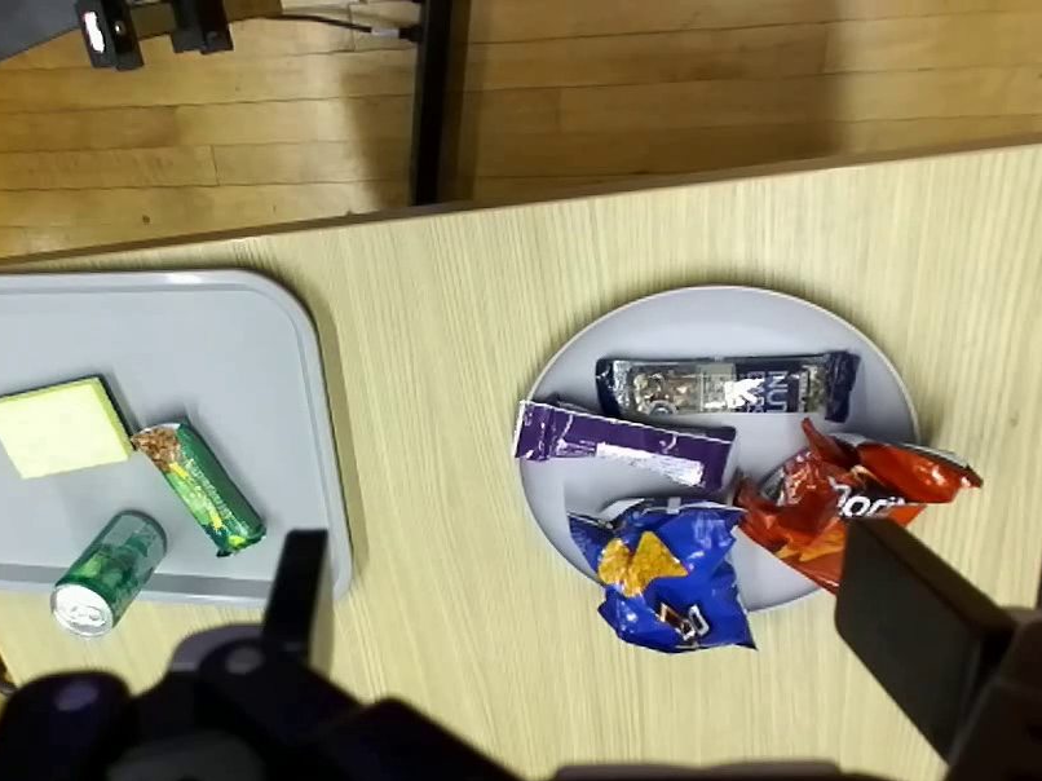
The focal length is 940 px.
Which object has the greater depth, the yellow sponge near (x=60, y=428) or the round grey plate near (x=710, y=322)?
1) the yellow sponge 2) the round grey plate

1)

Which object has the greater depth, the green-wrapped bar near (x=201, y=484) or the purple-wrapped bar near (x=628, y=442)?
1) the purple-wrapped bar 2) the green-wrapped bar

2)

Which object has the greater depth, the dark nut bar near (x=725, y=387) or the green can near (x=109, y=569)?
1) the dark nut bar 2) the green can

2)

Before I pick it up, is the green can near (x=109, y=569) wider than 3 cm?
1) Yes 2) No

1)

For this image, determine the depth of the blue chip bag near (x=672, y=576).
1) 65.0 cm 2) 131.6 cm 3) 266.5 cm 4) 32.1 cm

1)

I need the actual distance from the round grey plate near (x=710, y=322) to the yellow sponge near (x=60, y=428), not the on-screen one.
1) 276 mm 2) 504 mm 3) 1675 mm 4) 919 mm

2)

